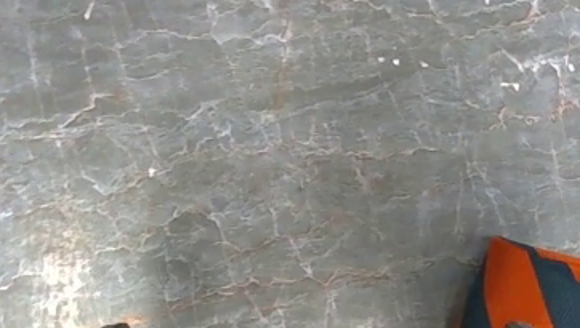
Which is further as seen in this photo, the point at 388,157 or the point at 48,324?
the point at 388,157

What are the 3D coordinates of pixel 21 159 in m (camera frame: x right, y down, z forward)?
(-0.110, -0.001, 0.295)

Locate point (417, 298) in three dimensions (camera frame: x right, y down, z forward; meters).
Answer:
(0.059, 0.063, 0.315)

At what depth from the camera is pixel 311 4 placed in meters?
0.322

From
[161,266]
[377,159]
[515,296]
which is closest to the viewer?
[515,296]

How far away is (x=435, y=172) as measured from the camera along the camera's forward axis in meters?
0.323

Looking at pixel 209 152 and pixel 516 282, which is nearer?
pixel 516 282

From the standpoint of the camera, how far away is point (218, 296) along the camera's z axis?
0.301 m

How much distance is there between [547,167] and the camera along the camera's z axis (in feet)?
1.090

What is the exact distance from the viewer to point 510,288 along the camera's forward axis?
0.912 feet

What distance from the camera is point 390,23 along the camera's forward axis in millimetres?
327

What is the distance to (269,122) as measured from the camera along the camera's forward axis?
0.313 meters

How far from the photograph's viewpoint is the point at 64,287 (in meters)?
0.291

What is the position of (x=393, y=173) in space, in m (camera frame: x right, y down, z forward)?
(0.048, 0.005, 0.319)

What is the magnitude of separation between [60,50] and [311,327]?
0.160m

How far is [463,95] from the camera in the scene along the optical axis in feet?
1.079

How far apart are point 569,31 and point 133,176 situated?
21.9 cm

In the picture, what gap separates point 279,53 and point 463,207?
0.110 m

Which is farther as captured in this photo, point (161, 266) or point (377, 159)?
point (377, 159)

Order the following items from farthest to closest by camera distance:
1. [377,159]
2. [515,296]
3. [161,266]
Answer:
[377,159]
[161,266]
[515,296]

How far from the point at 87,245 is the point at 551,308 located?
19.4 centimetres

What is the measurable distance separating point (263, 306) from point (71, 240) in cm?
8.6
